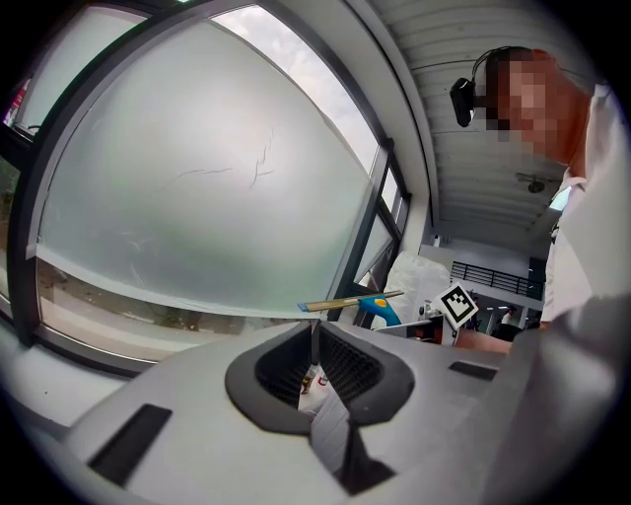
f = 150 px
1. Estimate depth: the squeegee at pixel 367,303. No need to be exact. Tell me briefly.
Around 29 cm.
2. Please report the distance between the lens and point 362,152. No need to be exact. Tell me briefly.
Close to 114 cm.
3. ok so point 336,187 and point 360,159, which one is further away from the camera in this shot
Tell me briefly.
The farther one is point 360,159.
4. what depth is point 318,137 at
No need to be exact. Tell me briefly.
About 75 cm from the camera.
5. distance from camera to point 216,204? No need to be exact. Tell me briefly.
That's 50 cm.
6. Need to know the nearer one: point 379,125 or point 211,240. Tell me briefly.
Point 211,240 sits closer.
